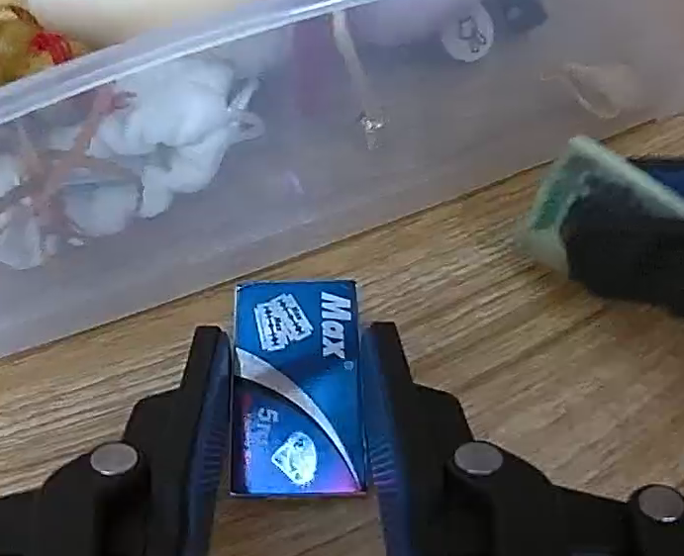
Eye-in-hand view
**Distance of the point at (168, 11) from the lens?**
5.0 inches

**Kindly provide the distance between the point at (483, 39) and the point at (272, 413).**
3.3 inches

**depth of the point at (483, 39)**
4.2 inches

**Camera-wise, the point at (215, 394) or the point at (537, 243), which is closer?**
the point at (215, 394)

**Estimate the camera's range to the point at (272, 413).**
4.7 inches

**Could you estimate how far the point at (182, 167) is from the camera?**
4.1 inches

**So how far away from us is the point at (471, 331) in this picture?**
5.5 inches

